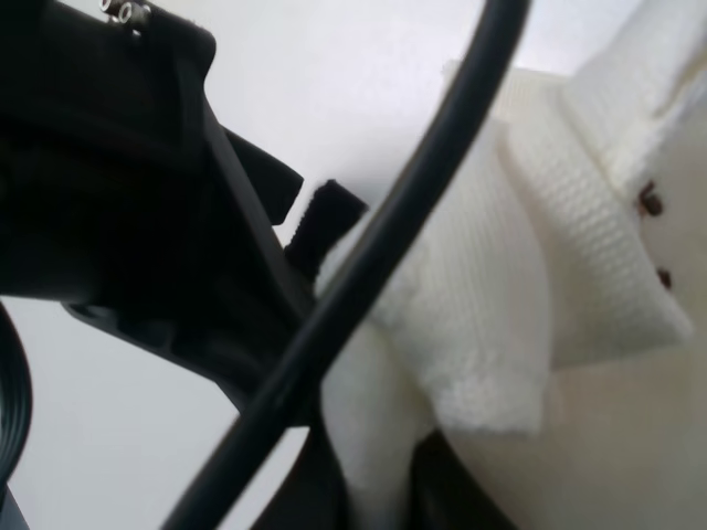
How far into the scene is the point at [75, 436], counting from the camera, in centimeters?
36.0 centimeters.
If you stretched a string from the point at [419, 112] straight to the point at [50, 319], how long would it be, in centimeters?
27.7 centimeters.
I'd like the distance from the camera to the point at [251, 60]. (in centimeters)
27.9 centimeters.
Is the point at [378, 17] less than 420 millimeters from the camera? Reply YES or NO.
YES.
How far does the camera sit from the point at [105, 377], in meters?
0.343 meters.
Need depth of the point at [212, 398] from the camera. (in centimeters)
27.9 centimeters.
